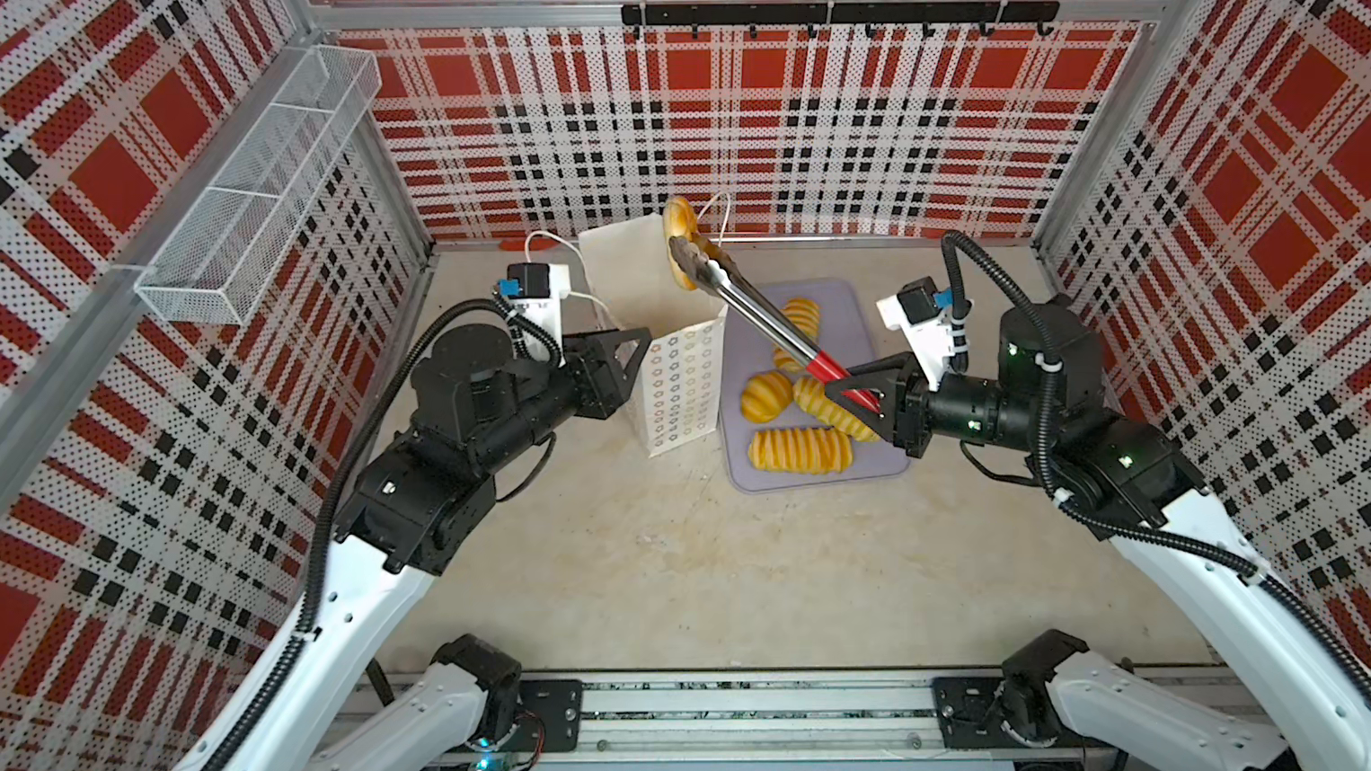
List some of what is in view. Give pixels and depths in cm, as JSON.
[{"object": "bottom ridged bread loaf", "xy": [777, 450], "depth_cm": 91.9}, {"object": "round striped bun", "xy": [765, 394], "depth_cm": 97.5}, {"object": "white wire mesh basket", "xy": [217, 262], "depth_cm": 69.6}, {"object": "aluminium base rail", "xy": [641, 741], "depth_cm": 74.1}]
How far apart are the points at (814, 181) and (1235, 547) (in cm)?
87.3
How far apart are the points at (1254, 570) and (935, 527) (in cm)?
48.8
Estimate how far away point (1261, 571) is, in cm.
43.2
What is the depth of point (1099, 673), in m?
0.61
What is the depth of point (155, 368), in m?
0.68
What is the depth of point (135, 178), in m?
0.67
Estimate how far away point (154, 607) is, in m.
0.67
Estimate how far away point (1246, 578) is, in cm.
42.8
